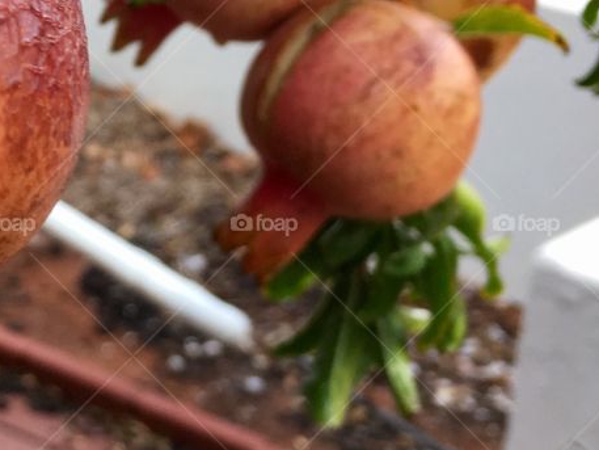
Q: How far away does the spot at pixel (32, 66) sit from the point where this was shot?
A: 1.17 metres
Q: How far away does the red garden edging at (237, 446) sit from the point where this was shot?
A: 2.58 metres
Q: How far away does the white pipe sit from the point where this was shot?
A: 2.82 metres
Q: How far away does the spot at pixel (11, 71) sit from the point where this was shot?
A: 1.16 metres
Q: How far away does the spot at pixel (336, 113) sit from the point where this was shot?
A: 1.44 metres
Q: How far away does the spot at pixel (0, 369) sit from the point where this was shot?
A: 2.77 metres
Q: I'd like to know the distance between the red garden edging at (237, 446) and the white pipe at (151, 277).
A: 0.30 metres
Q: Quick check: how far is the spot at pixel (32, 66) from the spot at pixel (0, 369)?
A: 1.63 metres
